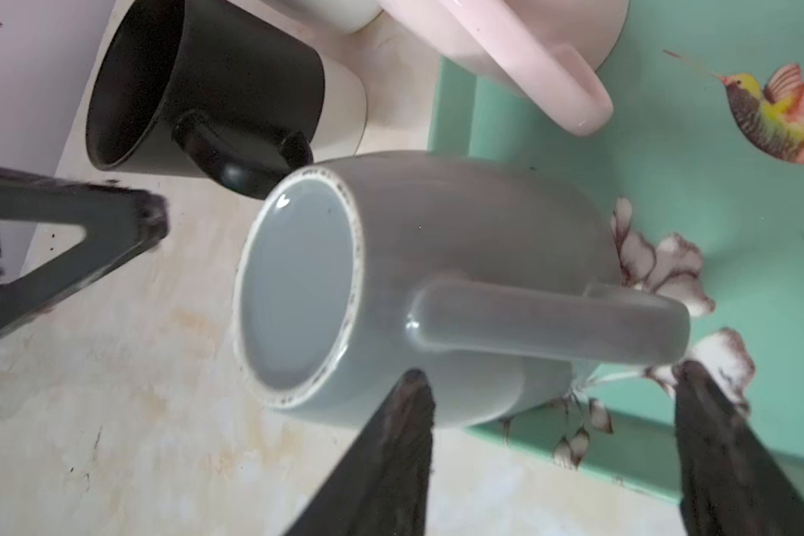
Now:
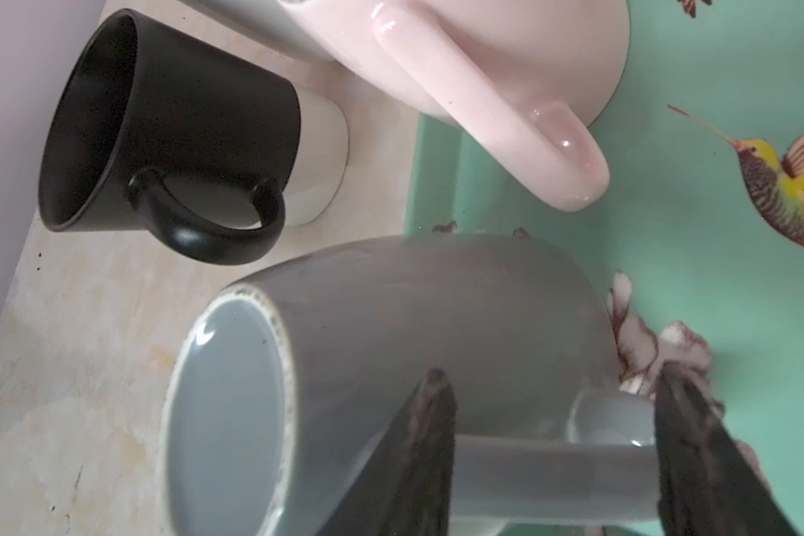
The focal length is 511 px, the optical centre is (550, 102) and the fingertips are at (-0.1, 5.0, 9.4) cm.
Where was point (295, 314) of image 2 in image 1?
[359, 185]
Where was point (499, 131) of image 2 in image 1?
[523, 56]
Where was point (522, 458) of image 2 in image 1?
[540, 307]
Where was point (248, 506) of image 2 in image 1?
[322, 329]
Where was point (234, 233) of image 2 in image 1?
[273, 170]
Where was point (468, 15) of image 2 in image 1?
out of view
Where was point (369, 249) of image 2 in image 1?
[410, 156]
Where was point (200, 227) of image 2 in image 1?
[244, 163]
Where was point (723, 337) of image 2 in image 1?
[713, 242]
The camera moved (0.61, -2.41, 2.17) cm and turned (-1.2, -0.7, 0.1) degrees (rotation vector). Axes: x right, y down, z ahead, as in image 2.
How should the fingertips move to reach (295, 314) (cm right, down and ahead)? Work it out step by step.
In image 1: (359, 185)
Lens distortion: small
With the camera's turn undone = (359, 185) rotated by (1.2, 0.7, -0.1) degrees = (367, 174)
Shift in y = 174 - 314 = -140 px
Pixels from centre = 174 - 102 = 72 px
Depth = (focal length × move down - pixels from centre × move ahead) / shift = (511 × (-2.41) - 72 × 2.17) / (-140) = (-1231.51 - 156.24) / (-140) = -1387.75 / (-140) = 9.9 cm
Right of the camera ≈ -4.9 cm
Down from the camera ≈ 3.9 cm
Offset = (right, down, depth) - fingertips = (-4.9, 3.9, 9.9) - (-0.1, 5.0, 9.4) = (-4.8, -1.1, 0.5) cm
Would closing now pinch that exact spot? maybe
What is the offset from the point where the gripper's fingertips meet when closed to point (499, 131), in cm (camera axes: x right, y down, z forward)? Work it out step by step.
In image 1: (523, 56)
Lens distortion: small
With the camera's turn undone = (523, 56) rotated by (1.2, 0.7, -0.1) degrees = (529, 45)
Shift in y = 45 - 131 = -86 px
Pixels from centre = 45 - 102 = -57 px
Depth = (focal length × move down - pixels from centre × move ahead) / shift = (511 × (-2.41) - (-57) × 2.17) / (-86) = (-1231.51 - (-123.69)) / (-86) = -1107.82 / (-86) = 12.9 cm
Right of the camera = (x - centre x) × depth / focal length = (499 - 550) × 12.9 / 511 = -1.3 cm
Down from the camera = (y - centre y) × depth / focal length = (131 - 102) × 12.9 / 511 = 0.7 cm
Offset = (right, down, depth) - fingertips = (-1.3, 0.7, 12.9) - (-0.1, 5.0, 9.4) = (-1.2, -4.3, 3.5) cm
Would closing now pinch that exact spot? no
